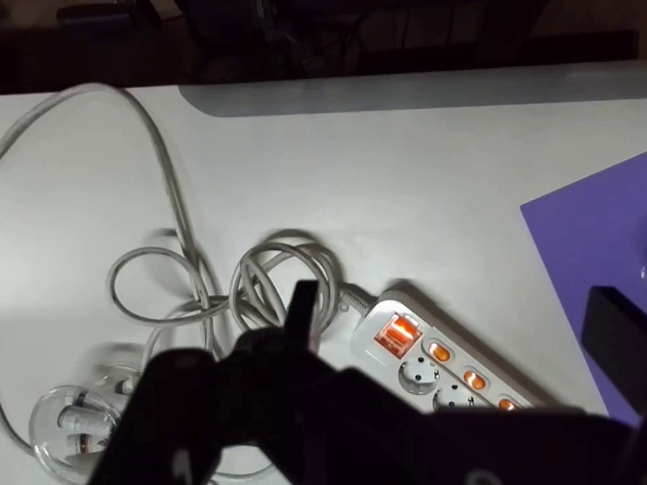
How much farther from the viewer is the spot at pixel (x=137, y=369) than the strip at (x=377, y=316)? about 12.4 centimetres
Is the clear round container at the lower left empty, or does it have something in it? It has items in it
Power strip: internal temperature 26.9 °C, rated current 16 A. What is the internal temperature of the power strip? The internal temperature of the power strip is 26.9 °C.
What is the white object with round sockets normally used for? It is used to supply electricity to several plugged-in devices at once.
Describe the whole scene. A pale tabletop is seen from above, with a white power strip and its looped cable lying on it. A clear round container holding small items is at the lower left, and a flat purple surface is at the right. Dark gripper parts cover much of the bottom of the view.
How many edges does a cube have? A cube has twelve edges.
